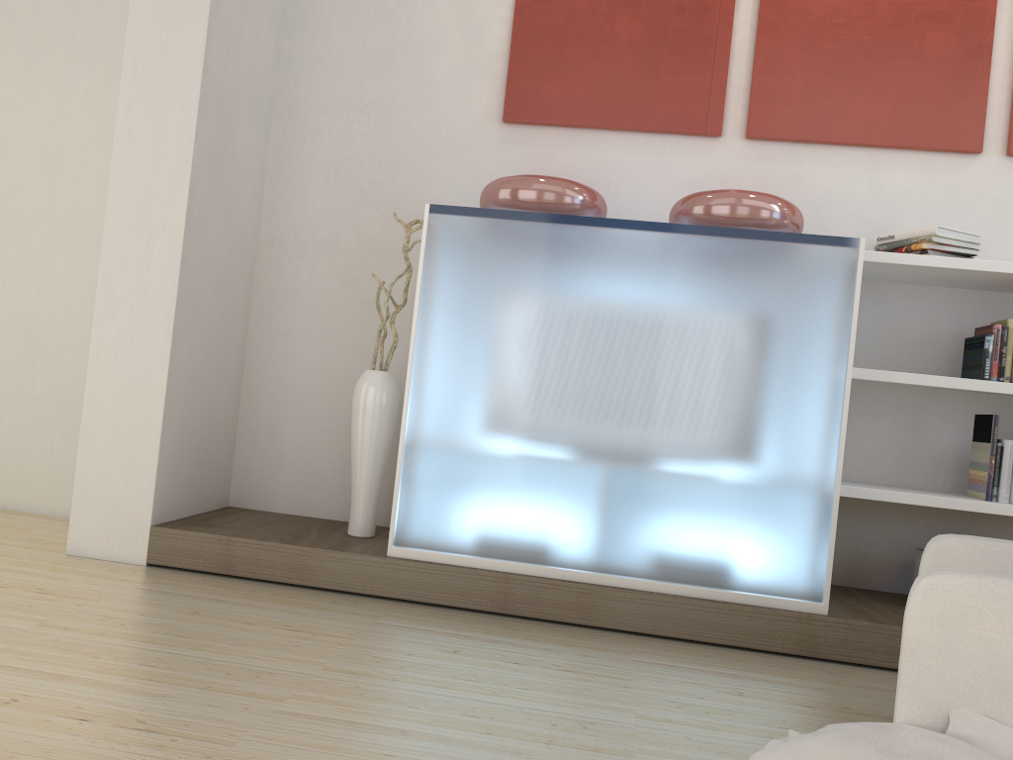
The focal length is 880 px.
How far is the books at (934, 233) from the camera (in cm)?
364.6
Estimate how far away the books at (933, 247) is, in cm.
362.6
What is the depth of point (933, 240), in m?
3.631
